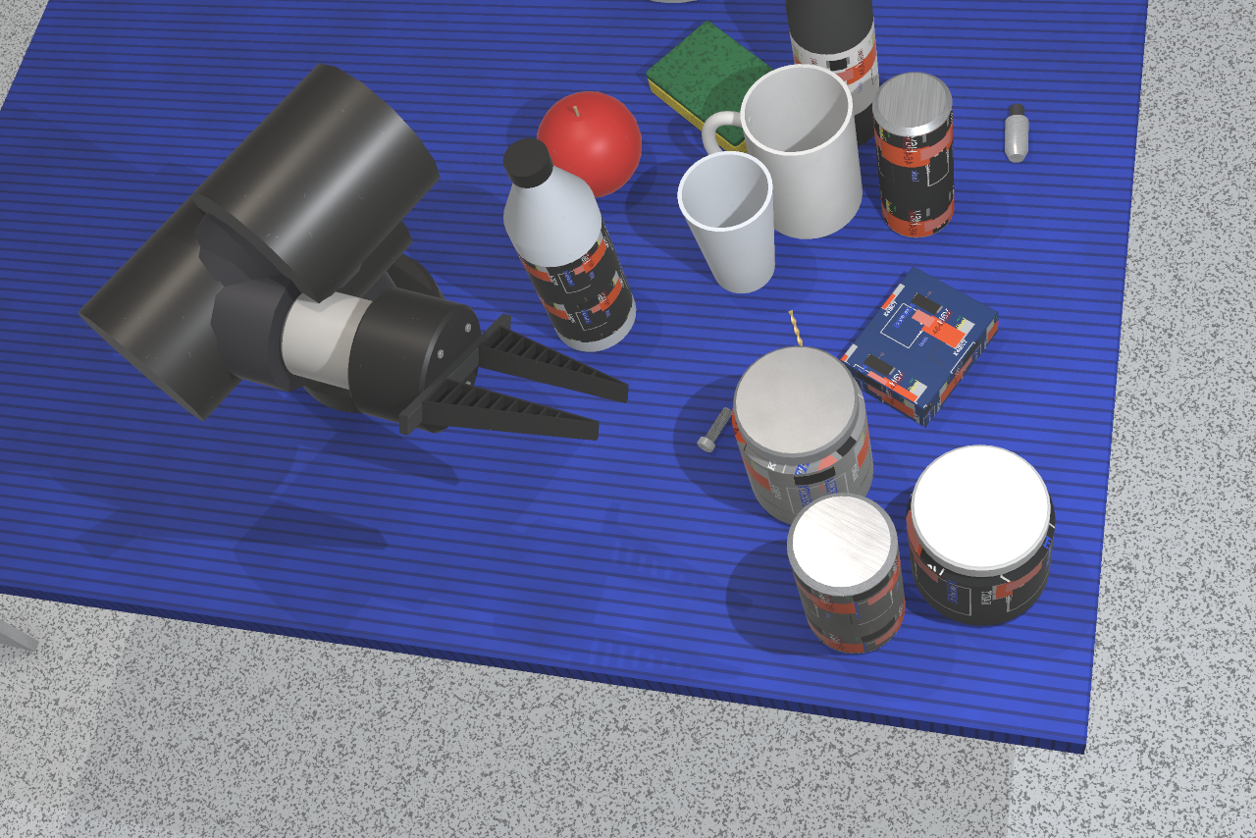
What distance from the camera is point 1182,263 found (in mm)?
1903

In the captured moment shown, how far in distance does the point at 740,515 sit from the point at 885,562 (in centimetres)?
18.0

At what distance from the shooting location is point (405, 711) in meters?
1.85

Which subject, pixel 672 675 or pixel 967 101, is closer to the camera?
pixel 672 675

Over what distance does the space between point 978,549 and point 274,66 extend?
2.529 ft

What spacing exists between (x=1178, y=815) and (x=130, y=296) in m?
1.24

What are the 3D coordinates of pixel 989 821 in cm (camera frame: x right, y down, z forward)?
(38.9, 43.4, 166.1)

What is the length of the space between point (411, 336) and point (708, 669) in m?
0.33

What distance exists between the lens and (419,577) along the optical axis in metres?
1.10

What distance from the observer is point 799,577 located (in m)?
0.92

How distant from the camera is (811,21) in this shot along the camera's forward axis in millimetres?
1064

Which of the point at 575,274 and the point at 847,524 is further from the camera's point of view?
the point at 575,274

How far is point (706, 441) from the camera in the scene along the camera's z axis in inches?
42.88

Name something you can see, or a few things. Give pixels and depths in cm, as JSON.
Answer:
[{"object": "box", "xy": [920, 345], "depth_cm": 106.9}, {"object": "plug", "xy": [1017, 133], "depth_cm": 114.3}]

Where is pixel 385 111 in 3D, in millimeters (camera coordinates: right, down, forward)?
(-137, -174, 873)

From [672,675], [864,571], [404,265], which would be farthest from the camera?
[404,265]

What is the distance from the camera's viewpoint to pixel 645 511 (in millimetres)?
1088

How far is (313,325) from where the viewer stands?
2.902ft
